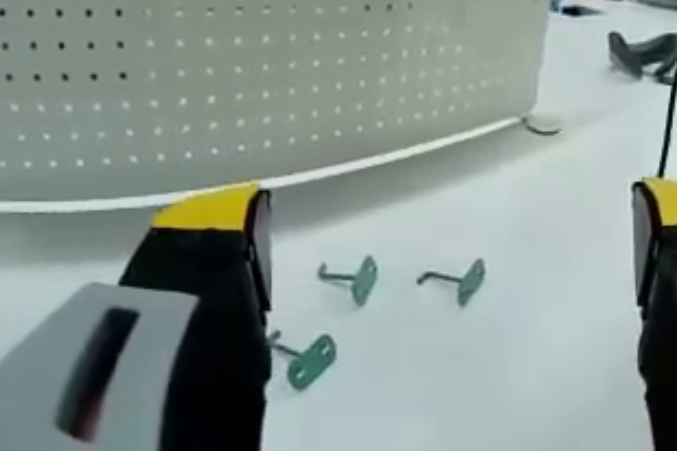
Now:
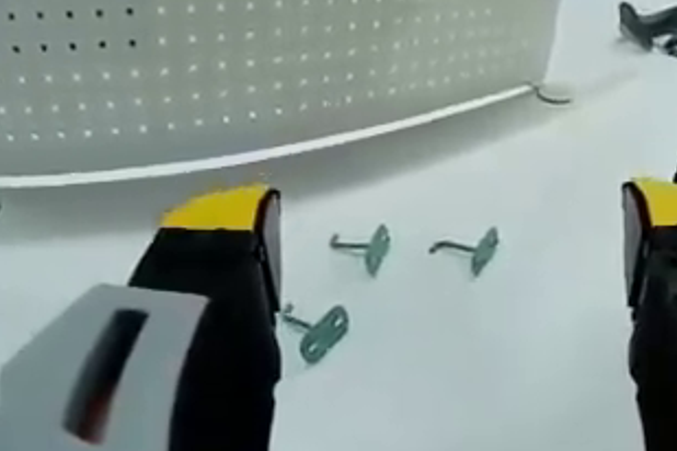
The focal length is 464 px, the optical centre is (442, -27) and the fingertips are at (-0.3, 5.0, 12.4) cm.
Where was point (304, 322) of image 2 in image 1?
[291, 350]
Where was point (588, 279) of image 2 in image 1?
[580, 303]
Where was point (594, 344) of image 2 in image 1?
[588, 363]
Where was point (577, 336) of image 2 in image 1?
[571, 357]
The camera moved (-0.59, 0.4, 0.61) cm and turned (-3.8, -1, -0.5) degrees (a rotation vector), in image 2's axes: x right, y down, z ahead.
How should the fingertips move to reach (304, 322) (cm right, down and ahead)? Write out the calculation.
In image 1: (291, 350)
Lens distortion: too large to triangulate
Depth: about 21.4 cm
Right of the camera: about -8.5 cm
Down from the camera: about 21.3 cm
From the fingertips = (right, down, depth) - fingertips = (-8.5, 21.3, 21.4) - (-0.3, 5.0, 12.4) = (-8.2, 16.3, 9.0) cm
Between the fingers? no
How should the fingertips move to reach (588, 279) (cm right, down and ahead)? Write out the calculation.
In image 1: (580, 303)
Lens distortion: too large to triangulate
Depth: about 27.8 cm
Right of the camera: about 10.8 cm
Down from the camera: about 22.8 cm
From the fingertips = (right, down, depth) - fingertips = (10.8, 22.8, 27.8) - (-0.3, 5.0, 12.4) = (11.1, 17.8, 15.4) cm
Between the fingers? no
